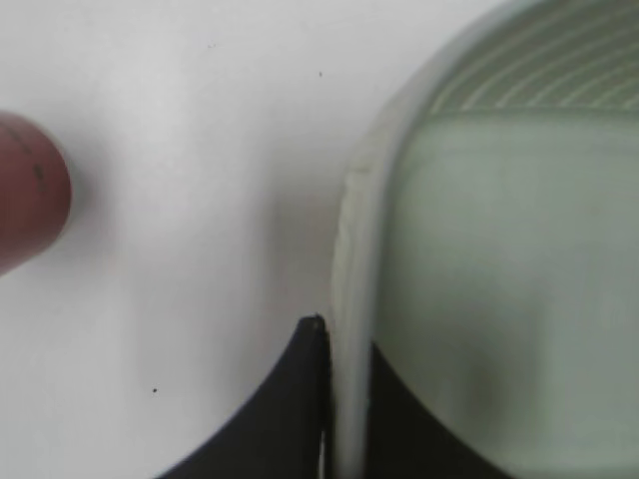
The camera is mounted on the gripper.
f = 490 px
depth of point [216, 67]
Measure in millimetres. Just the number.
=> 184
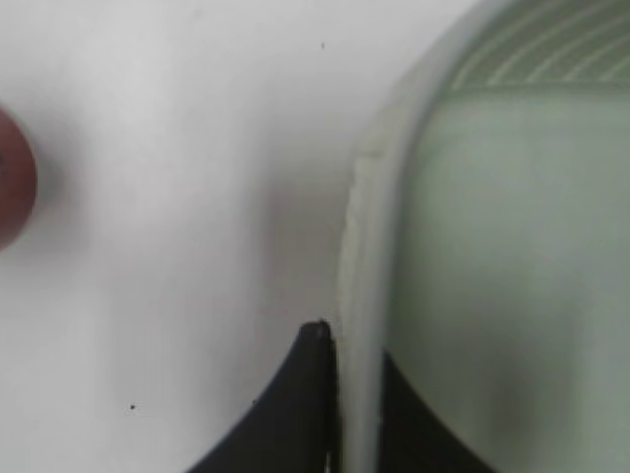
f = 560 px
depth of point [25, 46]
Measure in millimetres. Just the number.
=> 181
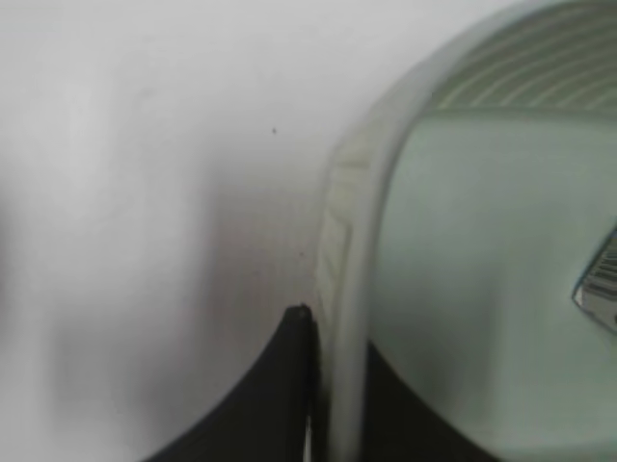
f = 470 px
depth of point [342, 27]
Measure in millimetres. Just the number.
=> 152
